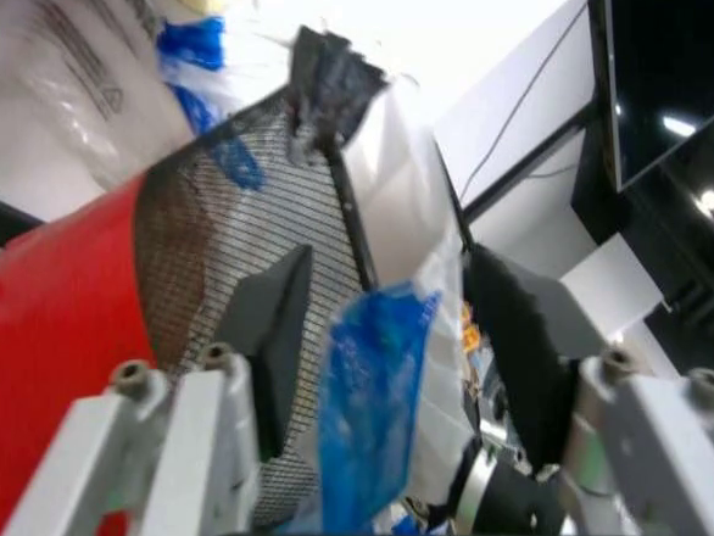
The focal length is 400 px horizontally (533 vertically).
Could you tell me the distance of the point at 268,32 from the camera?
0.38 metres

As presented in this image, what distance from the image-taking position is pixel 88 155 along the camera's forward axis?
38.5cm

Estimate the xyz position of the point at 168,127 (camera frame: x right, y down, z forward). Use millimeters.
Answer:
(-183, -103, 387)

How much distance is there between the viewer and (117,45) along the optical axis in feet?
1.19

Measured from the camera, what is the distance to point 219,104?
386 millimetres

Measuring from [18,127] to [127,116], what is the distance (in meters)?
0.12

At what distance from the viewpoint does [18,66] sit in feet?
1.16

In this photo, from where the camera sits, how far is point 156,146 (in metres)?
0.39

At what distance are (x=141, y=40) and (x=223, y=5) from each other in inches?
3.10

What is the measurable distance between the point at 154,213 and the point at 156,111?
24.0 cm

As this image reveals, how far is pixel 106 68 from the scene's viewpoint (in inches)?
14.53

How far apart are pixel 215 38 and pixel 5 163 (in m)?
0.27

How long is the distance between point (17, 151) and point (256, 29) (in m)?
0.28

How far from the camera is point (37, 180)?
1.509 feet

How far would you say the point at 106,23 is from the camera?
356mm

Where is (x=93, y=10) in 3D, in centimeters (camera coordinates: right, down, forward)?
(-23.4, -17.2, 35.2)

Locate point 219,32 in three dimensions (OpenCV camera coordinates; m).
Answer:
(-0.125, -0.162, 0.363)
